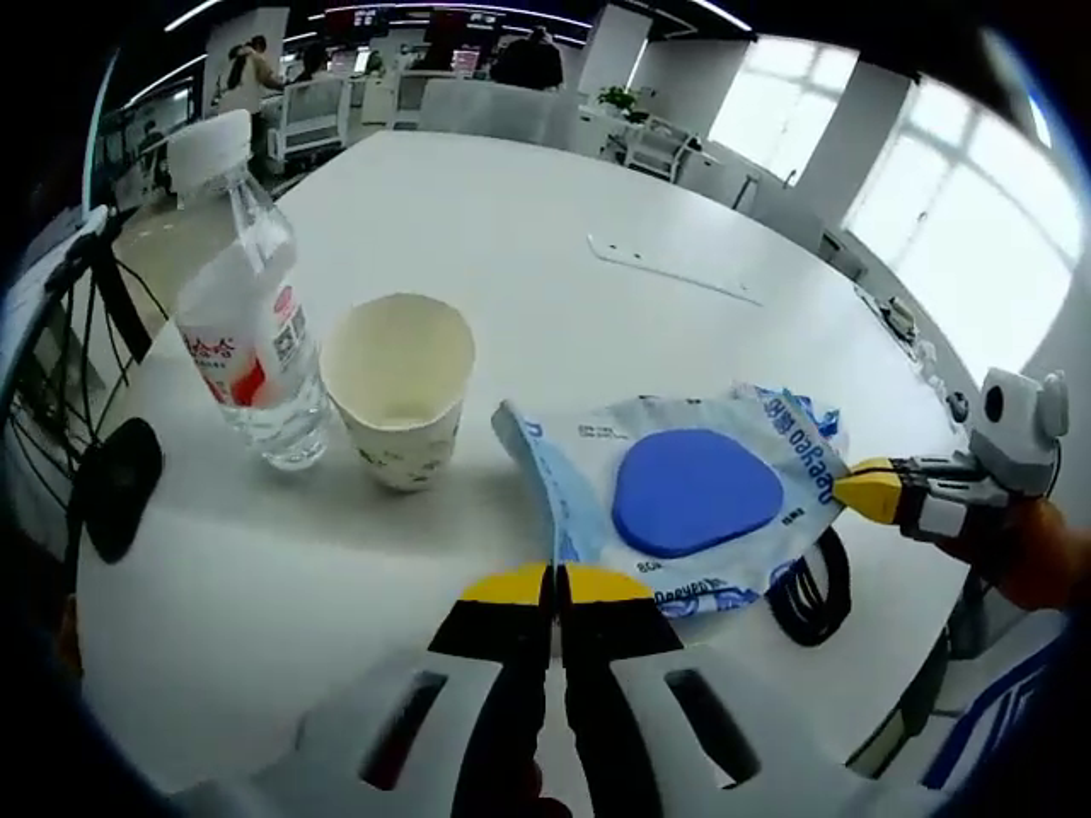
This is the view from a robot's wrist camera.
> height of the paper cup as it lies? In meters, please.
0.077 metres
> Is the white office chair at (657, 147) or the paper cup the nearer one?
the paper cup
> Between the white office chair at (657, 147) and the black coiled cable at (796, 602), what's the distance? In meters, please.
3.397 metres
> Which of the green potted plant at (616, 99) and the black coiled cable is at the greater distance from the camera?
the green potted plant
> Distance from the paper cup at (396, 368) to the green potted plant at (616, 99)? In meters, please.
3.633 metres
